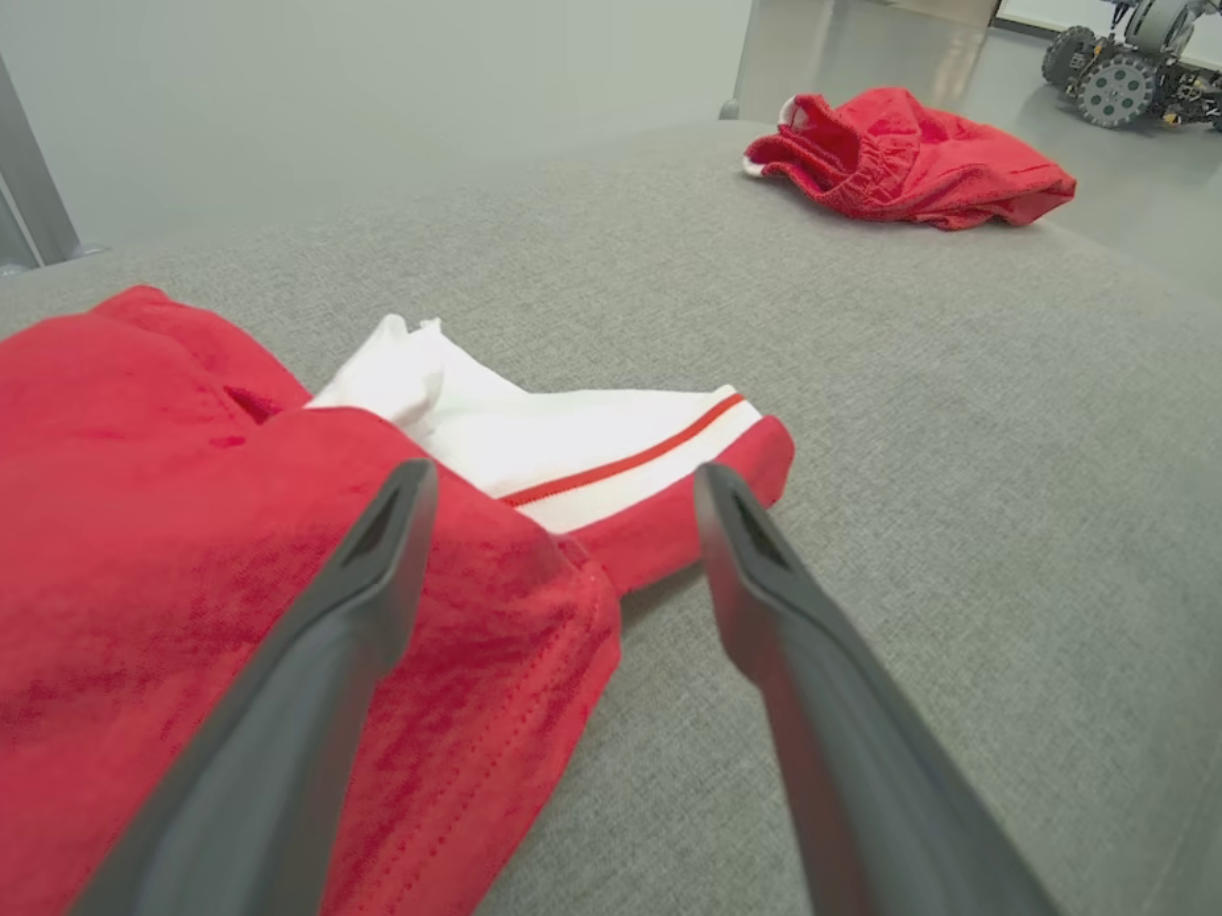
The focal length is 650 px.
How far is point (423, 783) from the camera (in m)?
0.118
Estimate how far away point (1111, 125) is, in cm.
202.4
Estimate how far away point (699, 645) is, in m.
0.179
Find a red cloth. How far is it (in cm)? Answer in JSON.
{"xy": [883, 156], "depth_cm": 37.0}
